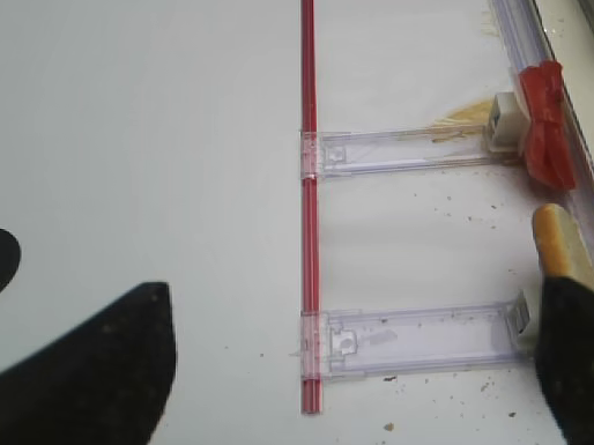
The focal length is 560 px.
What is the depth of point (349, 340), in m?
0.33
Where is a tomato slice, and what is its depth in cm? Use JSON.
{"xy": [548, 150], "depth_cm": 35.0}
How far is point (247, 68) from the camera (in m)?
0.46
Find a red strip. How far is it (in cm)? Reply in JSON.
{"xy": [311, 272], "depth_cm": 36.0}
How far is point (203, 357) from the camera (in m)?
0.33
